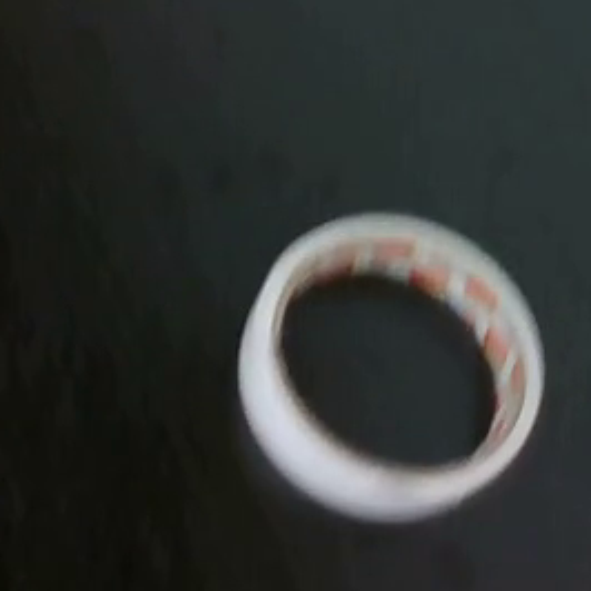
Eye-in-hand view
Input: width of the tape roll at pixel (409, 249), in centimeters? A rough figure will do. Reply in plain English.
Output: That'd be about 9 centimetres.
Input: Depth estimate for the tape roll at pixel (409, 249), please. I need it in centimeters. A rough figure will do. Reply in plain English.
Output: Roughly 41 centimetres from the viewpoint.
